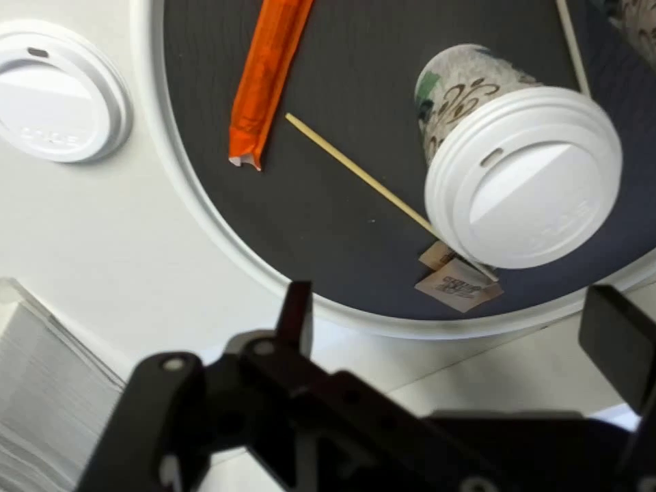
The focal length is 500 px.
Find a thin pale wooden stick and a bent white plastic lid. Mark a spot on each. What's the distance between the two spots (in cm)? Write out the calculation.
Thin pale wooden stick: pixel (298, 124), depth ~ 32.3 cm
Bent white plastic lid: pixel (526, 165), depth ~ 21.7 cm
Difference in the image plane ~ 11.9 cm
Depth difference = 32.3 - 21.7 = 10.6 cm
Straight-line distance = sqrt(difference in the image plane**2 + depth difference**2) = sqrt(11.9**2 + 10.6**2) = 15.9 cm
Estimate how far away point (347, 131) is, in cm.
33.3
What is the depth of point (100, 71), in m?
0.311
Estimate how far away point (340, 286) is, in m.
0.421
